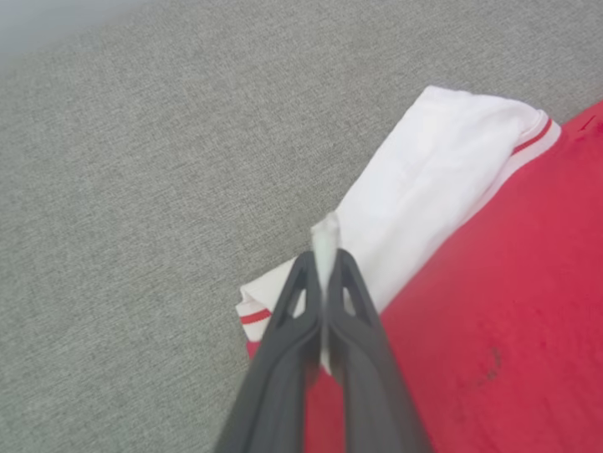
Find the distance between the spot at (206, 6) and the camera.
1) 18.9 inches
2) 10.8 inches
2) 10.8 inches
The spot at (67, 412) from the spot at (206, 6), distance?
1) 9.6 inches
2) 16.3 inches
1) 9.6 inches
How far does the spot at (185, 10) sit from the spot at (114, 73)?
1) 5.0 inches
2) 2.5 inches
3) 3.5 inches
2) 2.5 inches
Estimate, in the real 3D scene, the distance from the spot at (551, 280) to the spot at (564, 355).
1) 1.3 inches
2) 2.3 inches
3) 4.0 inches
1) 1.3 inches
